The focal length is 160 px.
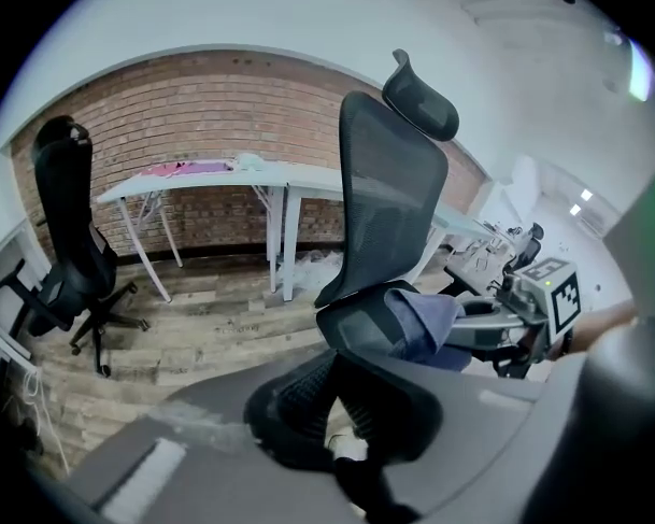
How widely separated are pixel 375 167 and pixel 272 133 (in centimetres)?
90.9

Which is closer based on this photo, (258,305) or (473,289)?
(473,289)

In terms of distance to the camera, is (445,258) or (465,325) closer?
(465,325)

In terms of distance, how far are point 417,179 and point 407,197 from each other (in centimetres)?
7.4

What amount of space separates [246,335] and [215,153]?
1.099 m

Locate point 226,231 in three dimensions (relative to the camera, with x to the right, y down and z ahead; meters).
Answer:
(-0.776, -0.237, 1.132)

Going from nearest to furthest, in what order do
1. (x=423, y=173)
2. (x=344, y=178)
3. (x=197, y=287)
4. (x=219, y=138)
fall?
1. (x=344, y=178)
2. (x=423, y=173)
3. (x=219, y=138)
4. (x=197, y=287)

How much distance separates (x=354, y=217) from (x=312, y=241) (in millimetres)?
1164

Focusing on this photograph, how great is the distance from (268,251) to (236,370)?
864 millimetres

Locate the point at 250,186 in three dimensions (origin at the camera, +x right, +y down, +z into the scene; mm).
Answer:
(-528, -517, 1004)

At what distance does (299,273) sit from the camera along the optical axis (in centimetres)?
117.6

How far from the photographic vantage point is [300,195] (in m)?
0.626

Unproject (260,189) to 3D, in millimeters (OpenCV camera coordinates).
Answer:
(-323, -351, 725)

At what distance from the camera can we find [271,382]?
0.198ft

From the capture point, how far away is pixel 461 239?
2238mm

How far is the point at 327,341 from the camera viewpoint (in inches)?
18.15

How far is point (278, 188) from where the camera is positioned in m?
0.654

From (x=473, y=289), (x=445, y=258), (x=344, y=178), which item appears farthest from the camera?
(x=445, y=258)

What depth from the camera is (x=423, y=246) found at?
59.1cm

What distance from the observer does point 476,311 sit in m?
0.161

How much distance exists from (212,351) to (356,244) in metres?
0.883

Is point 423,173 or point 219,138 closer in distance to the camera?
point 423,173

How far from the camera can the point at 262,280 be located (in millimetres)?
1126
